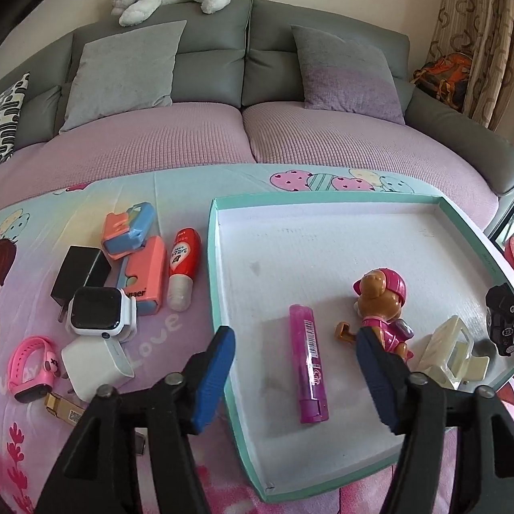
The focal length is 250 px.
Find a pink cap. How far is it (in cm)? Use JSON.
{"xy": [396, 284], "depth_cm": 16.2}
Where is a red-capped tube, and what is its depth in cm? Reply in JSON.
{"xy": [182, 269], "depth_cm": 17.3}
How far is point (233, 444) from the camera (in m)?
0.117
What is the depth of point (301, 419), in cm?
12.8
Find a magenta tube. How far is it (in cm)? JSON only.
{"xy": [308, 363], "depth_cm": 14.7}
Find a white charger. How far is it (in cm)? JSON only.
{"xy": [94, 365], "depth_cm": 10.8}
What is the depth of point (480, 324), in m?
0.193
